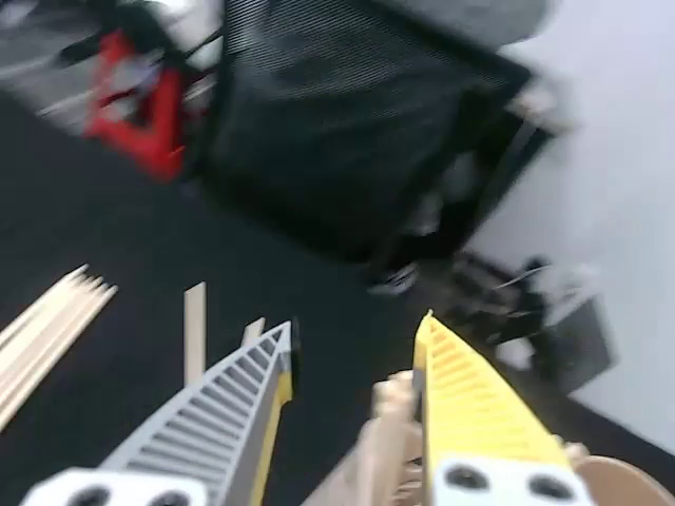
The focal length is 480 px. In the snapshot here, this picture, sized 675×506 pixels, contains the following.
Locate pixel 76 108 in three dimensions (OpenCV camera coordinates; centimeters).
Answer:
(-84.3, -46.9, 162.5)

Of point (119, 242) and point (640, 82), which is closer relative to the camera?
point (119, 242)

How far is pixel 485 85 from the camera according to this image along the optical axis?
2.105 ft

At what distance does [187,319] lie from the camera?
39.0 cm

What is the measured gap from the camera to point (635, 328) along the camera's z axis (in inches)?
45.31

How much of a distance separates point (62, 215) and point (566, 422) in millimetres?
508

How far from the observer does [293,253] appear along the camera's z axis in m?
0.491

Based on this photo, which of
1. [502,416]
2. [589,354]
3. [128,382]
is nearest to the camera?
[502,416]

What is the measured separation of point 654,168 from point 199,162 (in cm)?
127.0

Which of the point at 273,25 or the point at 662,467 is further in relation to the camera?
the point at 273,25

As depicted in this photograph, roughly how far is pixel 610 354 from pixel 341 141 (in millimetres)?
921

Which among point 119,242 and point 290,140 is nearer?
point 119,242

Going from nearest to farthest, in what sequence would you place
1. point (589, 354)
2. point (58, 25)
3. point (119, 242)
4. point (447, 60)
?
1. point (119, 242)
2. point (447, 60)
3. point (589, 354)
4. point (58, 25)

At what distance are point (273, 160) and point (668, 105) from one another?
1.167m

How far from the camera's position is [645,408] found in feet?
3.339

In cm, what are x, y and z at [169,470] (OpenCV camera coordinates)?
(-2.6, 3.7, 7.9)

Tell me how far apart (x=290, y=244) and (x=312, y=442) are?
207 millimetres

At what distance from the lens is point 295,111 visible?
2.402 feet

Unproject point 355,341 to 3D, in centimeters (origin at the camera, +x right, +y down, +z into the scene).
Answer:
(2.7, 8.7, 44.3)

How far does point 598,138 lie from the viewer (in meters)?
1.434

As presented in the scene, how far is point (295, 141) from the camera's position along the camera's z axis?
76.4cm

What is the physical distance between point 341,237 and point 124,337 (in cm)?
54.9

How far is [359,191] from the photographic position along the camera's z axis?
798 mm
